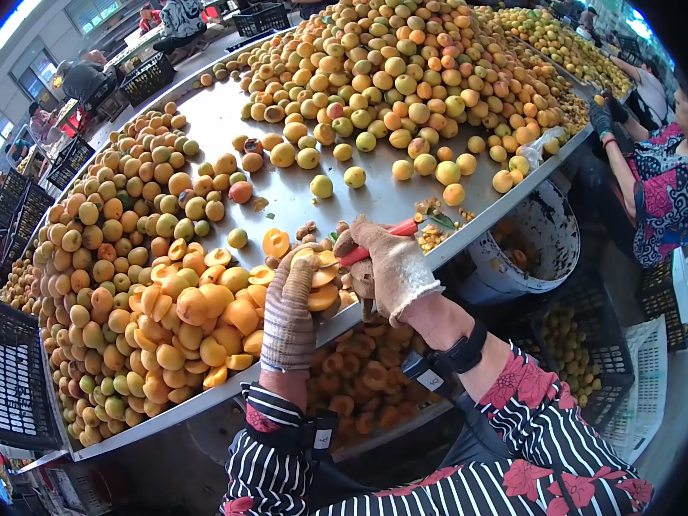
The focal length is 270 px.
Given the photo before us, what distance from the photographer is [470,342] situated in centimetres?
24.8

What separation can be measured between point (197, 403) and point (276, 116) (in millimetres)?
626

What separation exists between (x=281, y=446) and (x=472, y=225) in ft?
1.353

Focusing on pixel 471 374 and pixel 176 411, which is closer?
pixel 471 374

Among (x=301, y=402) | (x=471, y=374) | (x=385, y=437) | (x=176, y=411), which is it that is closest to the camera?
(x=471, y=374)

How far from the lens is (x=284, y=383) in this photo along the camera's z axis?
0.862 ft

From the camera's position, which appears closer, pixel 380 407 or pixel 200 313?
pixel 200 313

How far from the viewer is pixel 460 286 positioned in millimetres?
733

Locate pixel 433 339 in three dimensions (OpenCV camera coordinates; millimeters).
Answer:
(100, 89, 271)

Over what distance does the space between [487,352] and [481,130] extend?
0.537 metres

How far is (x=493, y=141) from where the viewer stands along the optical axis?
19.29 inches

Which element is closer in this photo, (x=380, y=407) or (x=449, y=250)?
(x=449, y=250)

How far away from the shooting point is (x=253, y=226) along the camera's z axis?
50.4 cm

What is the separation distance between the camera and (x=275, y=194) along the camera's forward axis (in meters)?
0.515

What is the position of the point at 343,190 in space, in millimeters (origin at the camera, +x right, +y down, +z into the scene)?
(0, -137, 522)

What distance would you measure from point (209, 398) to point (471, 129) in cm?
77.3

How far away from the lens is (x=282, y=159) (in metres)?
0.502

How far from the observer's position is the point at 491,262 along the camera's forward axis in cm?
50.4

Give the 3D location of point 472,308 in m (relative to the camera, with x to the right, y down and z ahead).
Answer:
(0.416, 0.158, 0.773)

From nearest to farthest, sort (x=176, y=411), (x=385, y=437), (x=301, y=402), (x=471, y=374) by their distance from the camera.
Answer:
1. (x=471, y=374)
2. (x=301, y=402)
3. (x=176, y=411)
4. (x=385, y=437)

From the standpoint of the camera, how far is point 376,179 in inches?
19.75

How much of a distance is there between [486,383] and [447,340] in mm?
75

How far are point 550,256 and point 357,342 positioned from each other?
0.618 m
